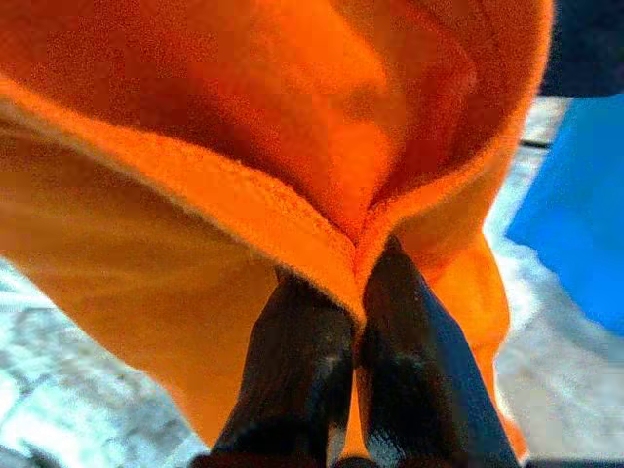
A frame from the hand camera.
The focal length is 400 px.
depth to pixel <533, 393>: 62.2 cm
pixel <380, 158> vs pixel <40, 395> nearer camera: Pixel <380, 158>
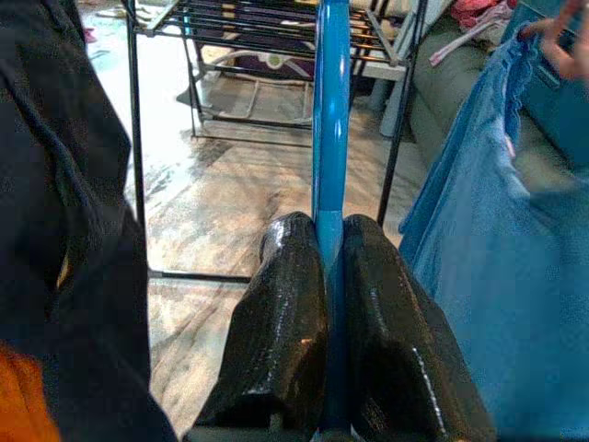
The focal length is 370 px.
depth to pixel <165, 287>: 87.6 cm
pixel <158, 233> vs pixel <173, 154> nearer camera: Pixel <158, 233>
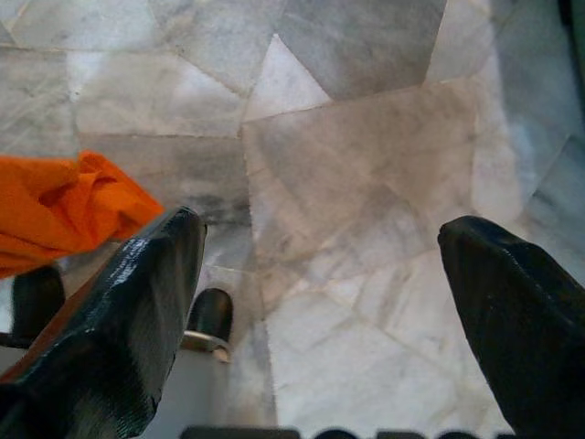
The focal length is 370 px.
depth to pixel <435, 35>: 72.5 cm
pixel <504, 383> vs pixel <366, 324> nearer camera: Pixel <504, 383>
